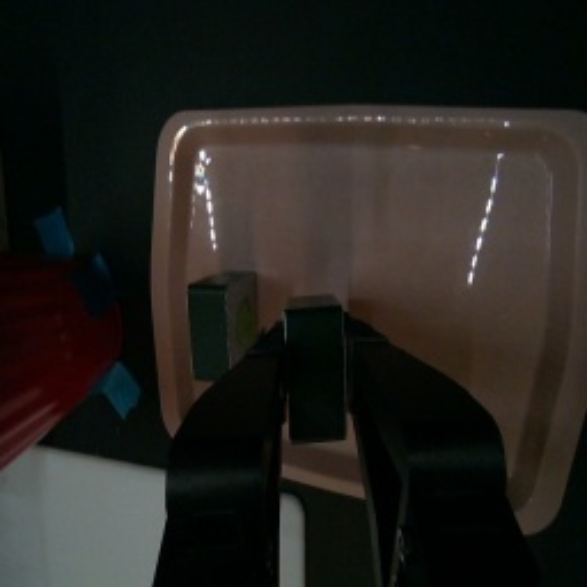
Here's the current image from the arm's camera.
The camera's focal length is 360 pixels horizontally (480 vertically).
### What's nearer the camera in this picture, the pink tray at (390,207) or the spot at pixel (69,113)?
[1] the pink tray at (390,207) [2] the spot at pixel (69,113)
1

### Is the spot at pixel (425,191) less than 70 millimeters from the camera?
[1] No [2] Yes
1

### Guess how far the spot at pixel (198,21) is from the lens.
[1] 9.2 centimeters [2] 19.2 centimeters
2

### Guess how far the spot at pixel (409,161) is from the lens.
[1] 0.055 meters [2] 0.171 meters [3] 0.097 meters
2

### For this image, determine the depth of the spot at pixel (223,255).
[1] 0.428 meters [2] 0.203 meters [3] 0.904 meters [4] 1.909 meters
2

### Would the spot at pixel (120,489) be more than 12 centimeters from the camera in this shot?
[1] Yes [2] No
1

